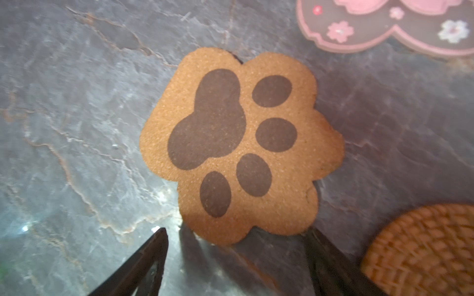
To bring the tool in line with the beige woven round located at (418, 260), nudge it right.
